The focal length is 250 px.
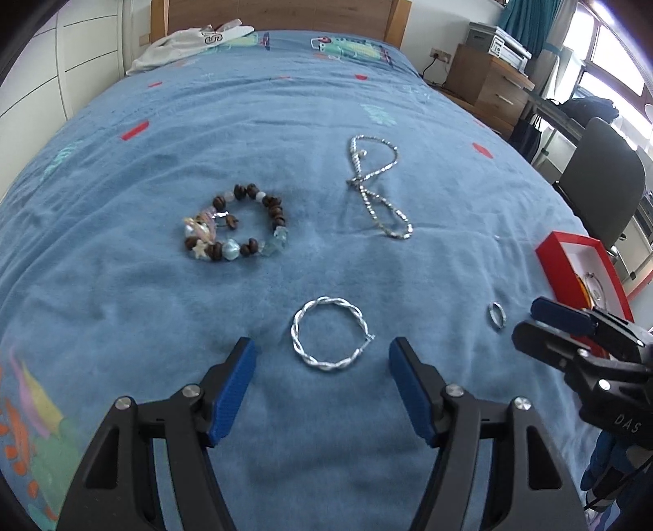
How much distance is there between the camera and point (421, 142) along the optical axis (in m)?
0.28

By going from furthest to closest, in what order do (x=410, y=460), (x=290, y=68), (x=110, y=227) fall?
(x=290, y=68) > (x=110, y=227) > (x=410, y=460)

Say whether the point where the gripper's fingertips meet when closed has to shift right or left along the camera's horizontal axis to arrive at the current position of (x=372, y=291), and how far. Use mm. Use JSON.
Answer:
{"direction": "right", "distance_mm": 28}

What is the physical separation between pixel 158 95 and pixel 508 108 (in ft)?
6.38

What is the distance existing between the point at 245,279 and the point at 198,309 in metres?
0.03

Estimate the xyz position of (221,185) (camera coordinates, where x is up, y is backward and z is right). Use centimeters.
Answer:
(6.8, -17.0, -7.7)

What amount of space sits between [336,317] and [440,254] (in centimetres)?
9.1

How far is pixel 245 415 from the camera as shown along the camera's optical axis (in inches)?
3.92

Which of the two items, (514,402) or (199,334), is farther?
(199,334)

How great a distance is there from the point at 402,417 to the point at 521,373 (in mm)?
97

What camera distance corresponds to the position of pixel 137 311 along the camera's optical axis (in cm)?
11.3

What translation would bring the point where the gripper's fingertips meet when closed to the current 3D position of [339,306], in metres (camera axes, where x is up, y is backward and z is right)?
(0.018, -0.005, 0.009)

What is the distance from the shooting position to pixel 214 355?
4.41 inches

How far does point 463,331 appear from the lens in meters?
0.13

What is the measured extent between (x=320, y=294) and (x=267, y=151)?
0.475 feet

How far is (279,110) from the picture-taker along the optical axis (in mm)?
266

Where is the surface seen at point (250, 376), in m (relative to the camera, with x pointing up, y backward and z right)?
(-0.046, -0.105, -0.033)

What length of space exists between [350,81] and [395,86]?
0.569ft

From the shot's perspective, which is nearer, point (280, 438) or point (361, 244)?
point (280, 438)

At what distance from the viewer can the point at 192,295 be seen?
125 mm

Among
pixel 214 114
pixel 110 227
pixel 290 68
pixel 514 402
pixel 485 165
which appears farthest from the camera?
pixel 290 68

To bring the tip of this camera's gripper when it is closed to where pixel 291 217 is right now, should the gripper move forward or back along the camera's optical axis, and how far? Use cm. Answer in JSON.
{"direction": "forward", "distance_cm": 3.2}

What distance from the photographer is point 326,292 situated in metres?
0.14

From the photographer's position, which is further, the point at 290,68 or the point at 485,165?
the point at 290,68

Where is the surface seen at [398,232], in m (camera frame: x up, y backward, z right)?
(0.030, -0.169, 0.053)

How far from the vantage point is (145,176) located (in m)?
0.17

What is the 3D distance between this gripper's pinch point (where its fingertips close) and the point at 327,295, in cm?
2.4
